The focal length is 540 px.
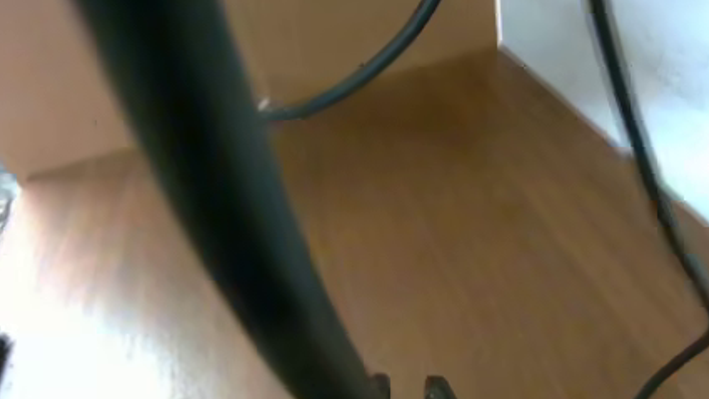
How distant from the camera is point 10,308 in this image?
656 mm

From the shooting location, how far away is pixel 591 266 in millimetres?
515

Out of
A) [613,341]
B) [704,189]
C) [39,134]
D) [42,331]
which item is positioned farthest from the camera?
[39,134]

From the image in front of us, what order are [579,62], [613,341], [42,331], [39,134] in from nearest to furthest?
1. [613,341]
2. [42,331]
3. [579,62]
4. [39,134]

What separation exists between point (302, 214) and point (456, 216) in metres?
0.19

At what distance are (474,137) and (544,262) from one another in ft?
0.80

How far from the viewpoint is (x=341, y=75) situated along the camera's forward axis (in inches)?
35.08

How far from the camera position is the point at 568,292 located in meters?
0.50

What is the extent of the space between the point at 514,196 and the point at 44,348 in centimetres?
53.3

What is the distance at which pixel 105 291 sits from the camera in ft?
2.11

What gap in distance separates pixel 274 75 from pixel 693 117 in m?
0.59

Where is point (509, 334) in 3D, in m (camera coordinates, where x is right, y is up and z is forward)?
(0.142, -0.123, 0.479)

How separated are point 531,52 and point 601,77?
7.26 inches

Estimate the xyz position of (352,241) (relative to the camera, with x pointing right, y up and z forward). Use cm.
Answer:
(0.0, -4.7, 61.7)

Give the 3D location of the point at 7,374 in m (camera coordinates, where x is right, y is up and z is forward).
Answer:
(-0.347, -0.177, 0.579)

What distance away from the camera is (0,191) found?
7.790 ft

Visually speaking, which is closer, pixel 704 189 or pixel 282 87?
pixel 704 189

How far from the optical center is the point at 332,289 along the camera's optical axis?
56.9 centimetres

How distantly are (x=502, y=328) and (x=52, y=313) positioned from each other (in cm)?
49.3

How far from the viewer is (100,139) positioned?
874 mm

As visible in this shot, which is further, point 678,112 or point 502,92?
point 502,92

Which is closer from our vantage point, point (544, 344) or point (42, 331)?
point (544, 344)

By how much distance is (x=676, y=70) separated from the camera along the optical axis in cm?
51.2
